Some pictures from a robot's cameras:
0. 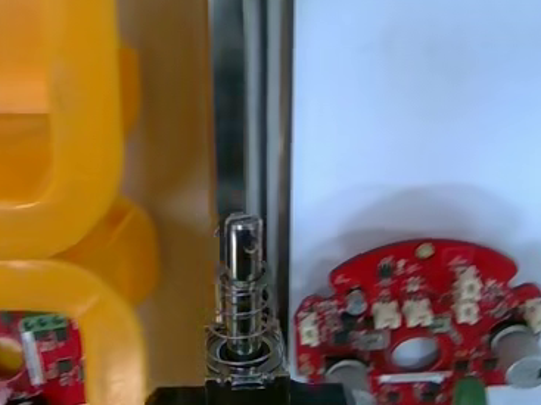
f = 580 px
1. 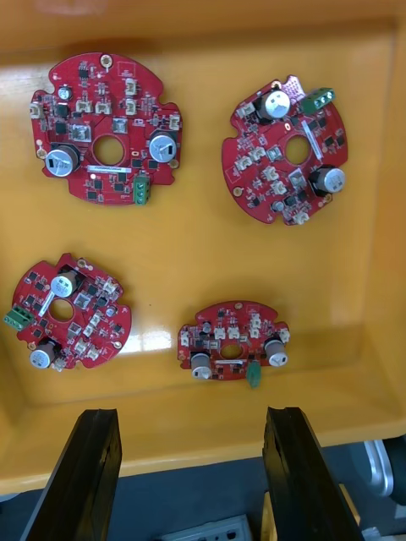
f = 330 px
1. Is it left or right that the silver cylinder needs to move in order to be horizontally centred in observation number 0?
left
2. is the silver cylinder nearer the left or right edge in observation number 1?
left
